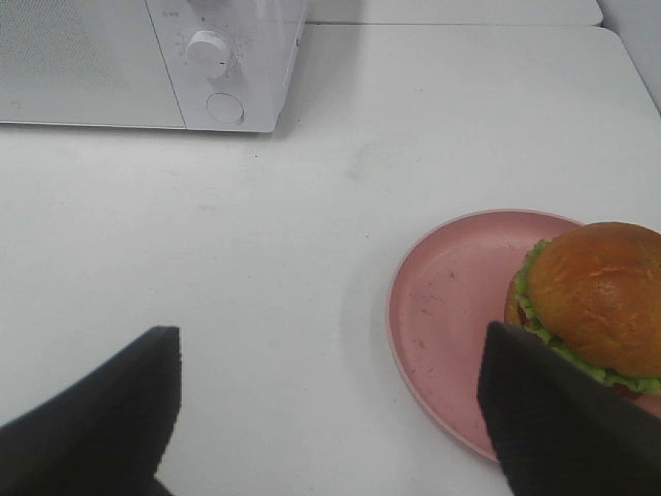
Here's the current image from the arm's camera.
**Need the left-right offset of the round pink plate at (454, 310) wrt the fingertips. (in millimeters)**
right 101 millimeters

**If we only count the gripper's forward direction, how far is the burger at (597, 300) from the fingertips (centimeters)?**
15.8 centimeters

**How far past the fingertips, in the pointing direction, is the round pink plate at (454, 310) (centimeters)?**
24.6 centimeters

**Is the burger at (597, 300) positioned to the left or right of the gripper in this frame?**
right

